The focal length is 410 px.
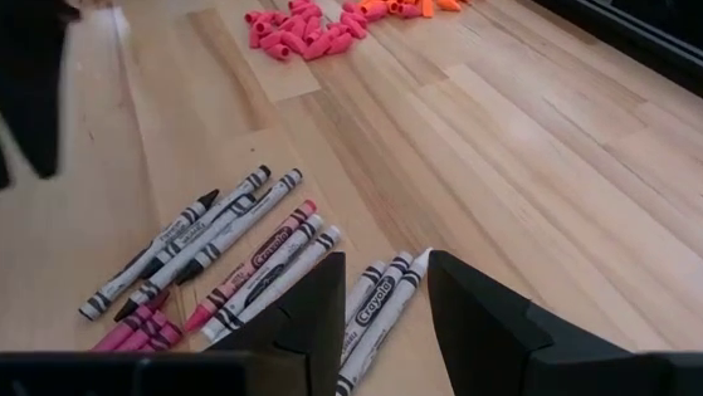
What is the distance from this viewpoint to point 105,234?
226mm

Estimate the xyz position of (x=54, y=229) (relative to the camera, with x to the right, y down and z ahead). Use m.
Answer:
(-0.167, 0.018, 0.228)

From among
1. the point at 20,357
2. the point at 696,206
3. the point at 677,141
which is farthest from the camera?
the point at 677,141

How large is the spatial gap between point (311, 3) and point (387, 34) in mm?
92

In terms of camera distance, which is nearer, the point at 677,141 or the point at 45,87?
the point at 45,87

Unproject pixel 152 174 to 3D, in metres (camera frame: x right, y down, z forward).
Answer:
(-0.125, -0.015, 0.256)

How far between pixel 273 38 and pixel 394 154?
0.533ft

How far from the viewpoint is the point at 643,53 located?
0.34m

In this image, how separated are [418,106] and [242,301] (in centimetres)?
18.6

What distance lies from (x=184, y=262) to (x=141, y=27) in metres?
0.28

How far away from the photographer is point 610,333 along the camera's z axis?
187mm

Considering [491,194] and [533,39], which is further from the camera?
[533,39]

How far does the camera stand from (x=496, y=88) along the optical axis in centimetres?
31.2

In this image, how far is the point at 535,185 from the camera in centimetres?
24.8

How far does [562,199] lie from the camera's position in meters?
0.24

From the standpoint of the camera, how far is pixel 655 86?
0.32 meters

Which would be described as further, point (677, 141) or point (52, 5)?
point (677, 141)

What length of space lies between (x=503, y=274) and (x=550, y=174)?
8.5 cm

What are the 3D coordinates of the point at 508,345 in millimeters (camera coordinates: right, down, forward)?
(25, 24, 65)

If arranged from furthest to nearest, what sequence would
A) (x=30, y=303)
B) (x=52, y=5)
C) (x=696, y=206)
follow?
1. (x=696, y=206)
2. (x=30, y=303)
3. (x=52, y=5)

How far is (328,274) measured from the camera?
88 mm

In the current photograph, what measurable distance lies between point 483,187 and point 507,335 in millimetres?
191

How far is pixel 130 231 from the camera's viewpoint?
22.7 centimetres
